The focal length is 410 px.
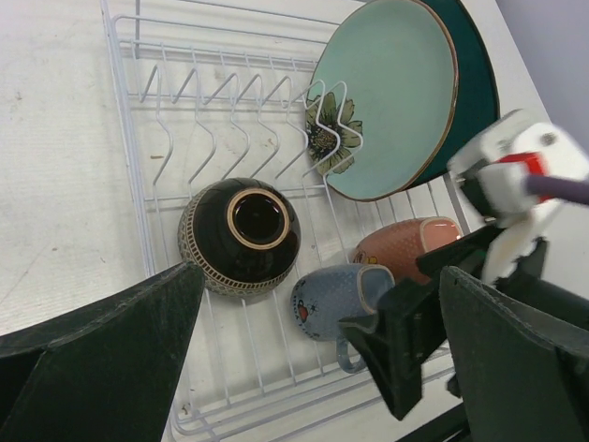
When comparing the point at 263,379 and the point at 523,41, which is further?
the point at 523,41

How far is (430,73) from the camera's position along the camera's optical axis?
1.160 ft

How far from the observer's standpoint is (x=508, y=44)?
750 mm

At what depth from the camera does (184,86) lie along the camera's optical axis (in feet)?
1.46

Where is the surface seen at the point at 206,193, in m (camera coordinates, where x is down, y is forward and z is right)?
(-0.024, 0.356, -0.074)

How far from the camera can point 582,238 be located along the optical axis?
2.131 feet

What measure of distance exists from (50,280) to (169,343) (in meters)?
0.28

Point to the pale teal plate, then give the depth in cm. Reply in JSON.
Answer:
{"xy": [388, 100], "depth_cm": 39.6}

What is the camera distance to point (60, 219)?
368mm

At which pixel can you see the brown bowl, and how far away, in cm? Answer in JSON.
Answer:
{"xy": [240, 236], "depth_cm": 32.7}

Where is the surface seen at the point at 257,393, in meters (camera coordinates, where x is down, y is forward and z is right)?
(0.161, 0.379, -0.034)

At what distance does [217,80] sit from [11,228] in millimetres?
253

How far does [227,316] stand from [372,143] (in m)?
0.23

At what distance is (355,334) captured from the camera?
0.876ft

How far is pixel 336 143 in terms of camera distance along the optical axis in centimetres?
45.3

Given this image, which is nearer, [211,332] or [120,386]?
[120,386]

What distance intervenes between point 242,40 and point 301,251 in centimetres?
27.1

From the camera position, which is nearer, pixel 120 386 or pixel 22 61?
pixel 120 386

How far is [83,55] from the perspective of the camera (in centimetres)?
42.5
